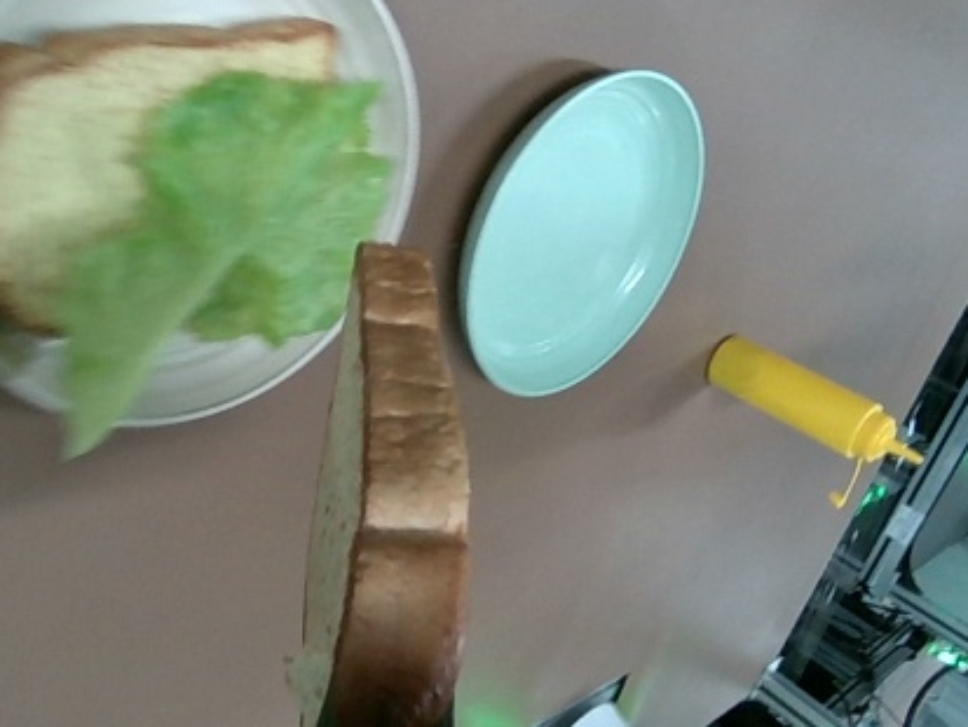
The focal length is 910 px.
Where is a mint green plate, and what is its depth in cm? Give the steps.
Pixel: (587, 212)
Edges: (500, 388), (658, 73)
Span in pixels = sqrt((658 - 500)^2 + (388 - 73)^2) = 352 px
Actual span: about 19.6 cm
Distance from the camera = focal length * actual span / span in pixels = 910 * 19.6 / 352 = 50.7 cm
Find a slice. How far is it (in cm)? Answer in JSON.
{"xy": [55, 111], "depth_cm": 28.7}
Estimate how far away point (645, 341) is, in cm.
68.2
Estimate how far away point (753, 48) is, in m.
0.592
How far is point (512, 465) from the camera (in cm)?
63.5
